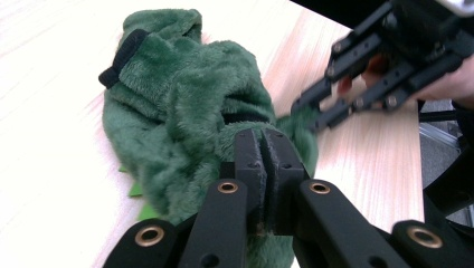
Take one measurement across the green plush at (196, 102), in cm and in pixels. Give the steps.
Real span ≈ 11.9 cm
Edges: (107, 137), (259, 78)
Apparent span = sqrt((259 - 107)^2 + (137 - 78)^2) = 163 px
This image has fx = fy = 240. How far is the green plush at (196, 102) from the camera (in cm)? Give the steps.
Depth = focal length * real span / apparent span = 240 * 11.9 / 163 = 17.5 cm
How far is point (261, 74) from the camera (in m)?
0.28
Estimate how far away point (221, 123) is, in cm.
16.3
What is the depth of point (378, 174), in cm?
23.6
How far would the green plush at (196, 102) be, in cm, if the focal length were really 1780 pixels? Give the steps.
Depth = focal length * real span / apparent span = 1780 * 11.9 / 163 = 130.0 cm
